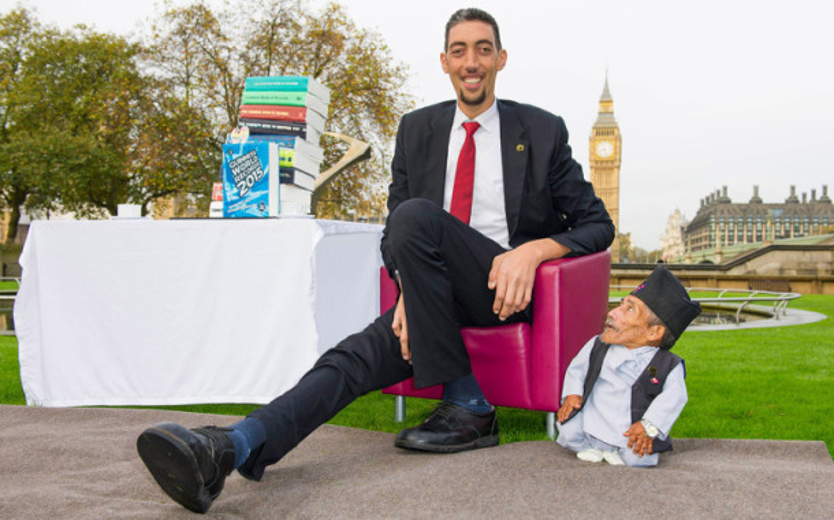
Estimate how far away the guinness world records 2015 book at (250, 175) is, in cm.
327.0
